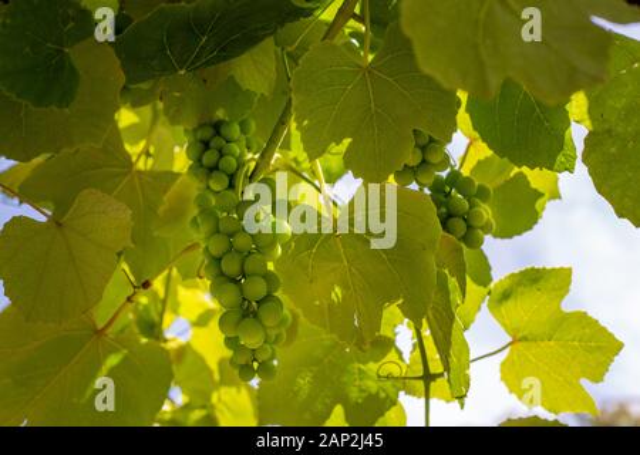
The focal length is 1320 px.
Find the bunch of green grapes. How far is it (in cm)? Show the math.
Location: (238, 248)
Edges: (215, 122), (263, 378)
Apparent size = √((263 - 215)² + (378 - 122)²) = 260 px
True size ≈ 16.5 cm
Depth = focal length × true size / apparent size = 1320 × 16.5 / 260 = 83.8 cm
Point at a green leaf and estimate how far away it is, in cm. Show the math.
Location: (364, 270)
Edges: (295, 303), (440, 233)
Apparent size = √((440 - 295)² + (303 - 233)²) = 161 px
True size ≈ 10.5 cm
Depth = focal length × true size / apparent size = 1320 × 10.5 / 161 = 86.1 cm
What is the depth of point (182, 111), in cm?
93.0
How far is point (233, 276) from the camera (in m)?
0.827
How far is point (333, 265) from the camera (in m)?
0.866
